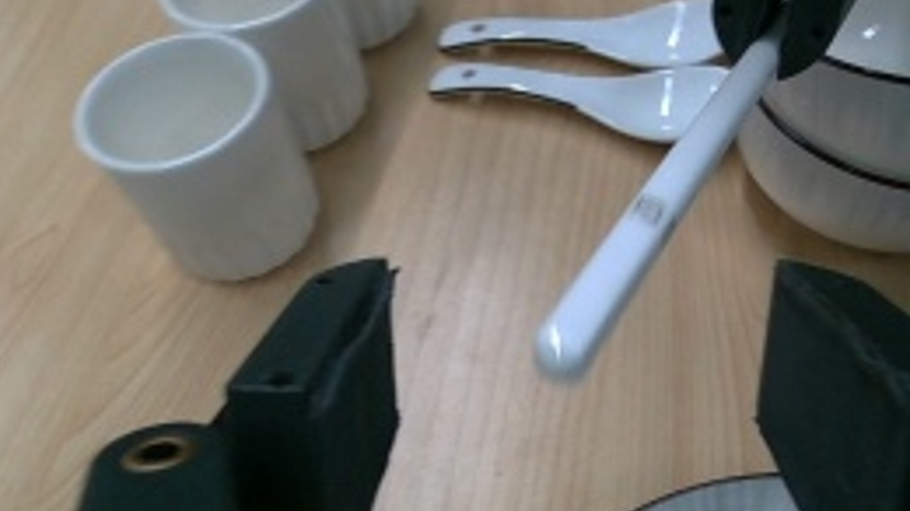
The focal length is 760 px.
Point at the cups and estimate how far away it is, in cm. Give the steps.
Pixel: (201, 155)
Opposite edges: (142, 209), (278, 94)
Size in the image = √((278 − 142)² + (209 − 94)²) = 178 px
Real size ≈ 5.7 cm
Distance from the camera = focal length × real size / size in the image = 760 × 5.7 / 178 = 24.3 cm
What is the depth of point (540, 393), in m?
0.257
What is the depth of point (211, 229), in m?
0.255
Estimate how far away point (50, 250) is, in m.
0.298
